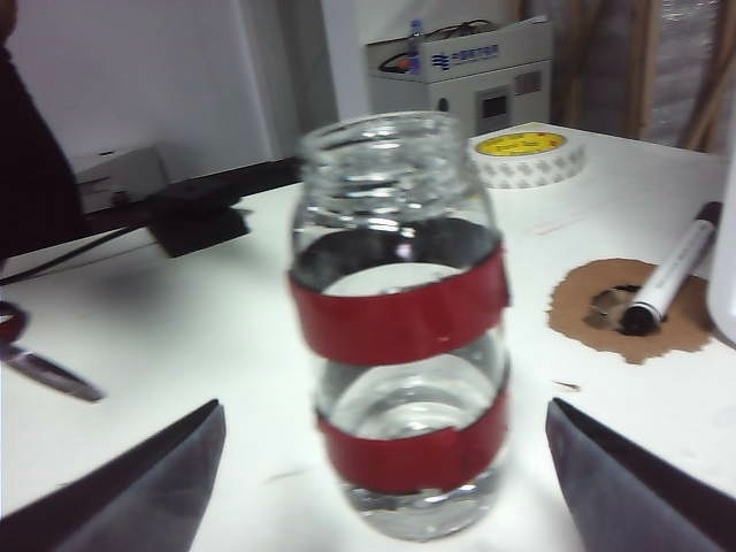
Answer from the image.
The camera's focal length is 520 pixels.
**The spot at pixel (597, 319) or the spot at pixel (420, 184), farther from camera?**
the spot at pixel (597, 319)

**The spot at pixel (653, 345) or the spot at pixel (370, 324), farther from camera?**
the spot at pixel (653, 345)

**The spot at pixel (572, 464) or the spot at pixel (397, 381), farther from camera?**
the spot at pixel (397, 381)

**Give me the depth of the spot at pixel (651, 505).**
0.066 m

